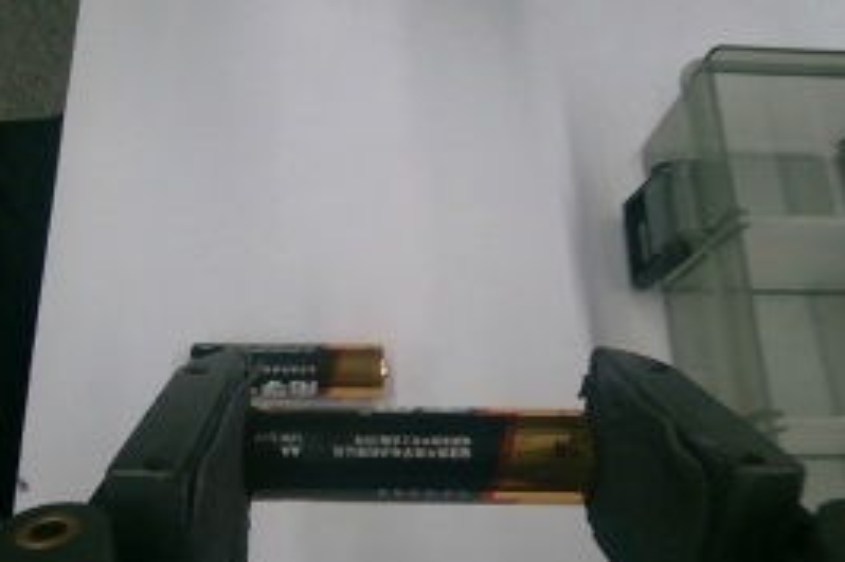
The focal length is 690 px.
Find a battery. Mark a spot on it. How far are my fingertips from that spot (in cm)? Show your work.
Where the fingertips would meet: pixel (412, 396), depth ~ 11.2 cm
Battery: pixel (328, 455), depth ~ 8.3 cm
Forward = object depth - fingertip depth = 8.3 - 11.2 = -2.9 cm
Right of the fingertips ~ -1.2 cm
Down from the fingertips ~ 0.5 cm
Straight-line distance = sqrt(forward**2 + right**2 + down**2) = sqrt((-2.9)**2 + (-1.2)**2 + 0.5**2) = 3.2 cm
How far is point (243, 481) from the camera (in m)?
0.084
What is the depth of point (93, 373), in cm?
18.4
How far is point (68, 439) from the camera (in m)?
0.179
